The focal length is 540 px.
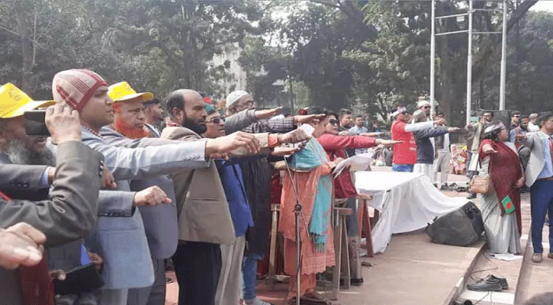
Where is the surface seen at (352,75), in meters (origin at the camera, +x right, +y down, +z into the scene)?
(4.32, -4.43, 30.91)

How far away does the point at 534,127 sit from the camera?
9.59 m

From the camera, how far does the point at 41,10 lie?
16.5 metres

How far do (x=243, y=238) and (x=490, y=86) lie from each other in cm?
3012

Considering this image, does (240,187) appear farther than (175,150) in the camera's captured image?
Yes

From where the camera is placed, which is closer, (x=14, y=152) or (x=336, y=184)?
(x=14, y=152)

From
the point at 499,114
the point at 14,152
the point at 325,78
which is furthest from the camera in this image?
the point at 325,78

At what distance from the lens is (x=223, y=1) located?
23906 millimetres

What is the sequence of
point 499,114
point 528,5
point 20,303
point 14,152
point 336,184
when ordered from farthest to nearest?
point 528,5, point 499,114, point 336,184, point 14,152, point 20,303

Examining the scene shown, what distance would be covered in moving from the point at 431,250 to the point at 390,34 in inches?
703

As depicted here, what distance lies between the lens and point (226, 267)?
332cm

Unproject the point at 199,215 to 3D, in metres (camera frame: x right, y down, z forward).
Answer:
(-0.37, 0.30, 2.57)

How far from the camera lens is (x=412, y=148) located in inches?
323

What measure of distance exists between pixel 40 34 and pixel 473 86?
22.4m

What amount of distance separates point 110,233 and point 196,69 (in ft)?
76.8

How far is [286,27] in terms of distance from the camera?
101 feet

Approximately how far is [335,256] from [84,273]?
2777 mm

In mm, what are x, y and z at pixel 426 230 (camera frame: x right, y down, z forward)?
(1896, 991, 6844)

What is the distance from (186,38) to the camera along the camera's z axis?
78.8ft

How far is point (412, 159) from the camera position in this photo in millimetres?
8250

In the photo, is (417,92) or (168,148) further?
(417,92)

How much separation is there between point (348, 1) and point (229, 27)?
6175 millimetres

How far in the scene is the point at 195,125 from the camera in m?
3.00
